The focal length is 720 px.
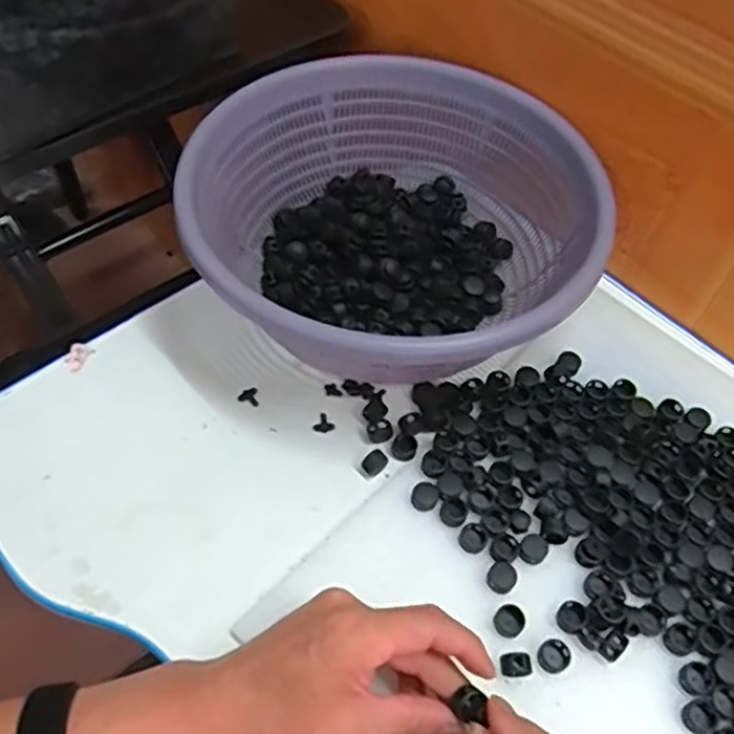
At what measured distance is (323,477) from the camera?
1.576ft

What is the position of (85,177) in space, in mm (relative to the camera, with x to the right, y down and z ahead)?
(-602, -405, 1539)

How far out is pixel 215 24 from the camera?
22.60 inches

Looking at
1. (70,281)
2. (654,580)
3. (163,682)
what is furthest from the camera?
(70,281)

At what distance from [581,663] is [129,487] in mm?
298

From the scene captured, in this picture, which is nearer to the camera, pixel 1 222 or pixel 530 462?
pixel 530 462

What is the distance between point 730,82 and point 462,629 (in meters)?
0.371

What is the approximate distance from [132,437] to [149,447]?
0.014 metres

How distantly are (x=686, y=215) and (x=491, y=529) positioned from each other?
0.881 feet

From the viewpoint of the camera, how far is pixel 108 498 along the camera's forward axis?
46.5 cm

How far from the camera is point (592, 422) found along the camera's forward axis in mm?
496

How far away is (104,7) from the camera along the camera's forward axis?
1.657 ft

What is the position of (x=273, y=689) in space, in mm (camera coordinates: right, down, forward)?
(-45, 154, 344)

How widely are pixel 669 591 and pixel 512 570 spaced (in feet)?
0.310

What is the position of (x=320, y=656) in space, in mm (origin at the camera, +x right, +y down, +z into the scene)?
(-22, 137, 340)

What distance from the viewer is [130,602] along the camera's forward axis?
431 mm

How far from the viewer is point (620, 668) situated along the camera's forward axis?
409mm

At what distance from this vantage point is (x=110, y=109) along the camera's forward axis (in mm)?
537

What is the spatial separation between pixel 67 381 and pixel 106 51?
239mm

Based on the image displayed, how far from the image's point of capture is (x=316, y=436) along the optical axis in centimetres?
49.9

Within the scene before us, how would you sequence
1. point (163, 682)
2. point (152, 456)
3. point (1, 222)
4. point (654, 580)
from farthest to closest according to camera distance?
point (1, 222)
point (152, 456)
point (654, 580)
point (163, 682)

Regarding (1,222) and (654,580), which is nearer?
(654,580)

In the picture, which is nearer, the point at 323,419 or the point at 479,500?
the point at 479,500
